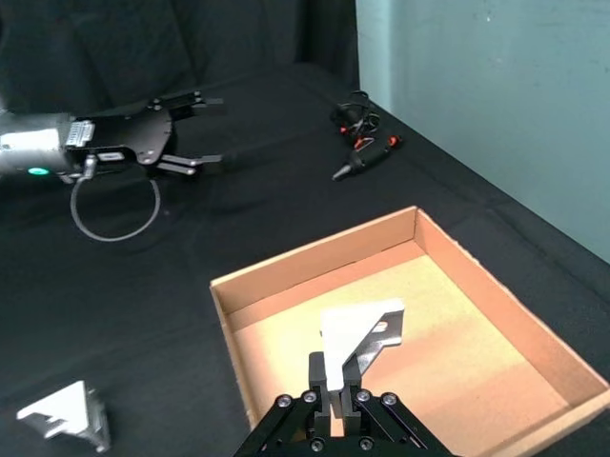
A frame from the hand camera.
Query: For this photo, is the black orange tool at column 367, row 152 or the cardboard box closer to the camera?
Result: The cardboard box
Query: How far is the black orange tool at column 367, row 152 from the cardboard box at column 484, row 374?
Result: About 11.4 inches
